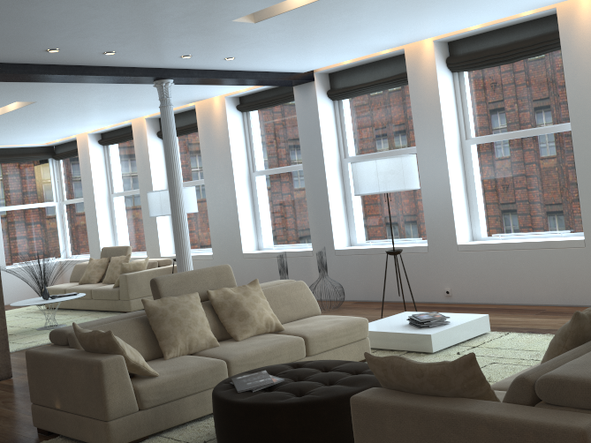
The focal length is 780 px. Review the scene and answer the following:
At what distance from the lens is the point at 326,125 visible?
10.3 metres

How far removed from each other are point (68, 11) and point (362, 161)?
143 inches

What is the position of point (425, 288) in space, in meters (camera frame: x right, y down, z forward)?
(1.52, 0.78, 9.39)

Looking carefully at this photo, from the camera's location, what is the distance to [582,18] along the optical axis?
25.5ft

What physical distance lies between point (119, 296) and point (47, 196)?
517cm

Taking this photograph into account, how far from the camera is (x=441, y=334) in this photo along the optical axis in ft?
21.8

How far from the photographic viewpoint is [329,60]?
9357 millimetres

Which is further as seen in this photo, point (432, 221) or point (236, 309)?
point (432, 221)

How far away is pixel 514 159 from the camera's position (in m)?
8.79

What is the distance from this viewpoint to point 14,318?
12135 millimetres

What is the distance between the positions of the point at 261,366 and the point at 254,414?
54.3 inches

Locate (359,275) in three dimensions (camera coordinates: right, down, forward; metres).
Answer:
(0.80, 0.69, 10.06)

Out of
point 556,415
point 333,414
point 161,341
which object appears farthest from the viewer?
point 161,341

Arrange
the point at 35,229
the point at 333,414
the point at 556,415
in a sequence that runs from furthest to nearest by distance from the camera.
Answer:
the point at 35,229 → the point at 333,414 → the point at 556,415

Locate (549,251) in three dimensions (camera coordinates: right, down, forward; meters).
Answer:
(2.59, 0.31, 8.29)

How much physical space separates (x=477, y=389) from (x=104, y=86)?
23.2 feet

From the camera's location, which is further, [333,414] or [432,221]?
[432,221]

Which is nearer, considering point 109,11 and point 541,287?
point 109,11

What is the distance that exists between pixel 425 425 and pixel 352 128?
24.7 ft

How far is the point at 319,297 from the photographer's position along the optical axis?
10.6 m

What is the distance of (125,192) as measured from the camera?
14.1 m

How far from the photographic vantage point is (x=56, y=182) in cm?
1568

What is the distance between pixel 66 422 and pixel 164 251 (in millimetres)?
8034
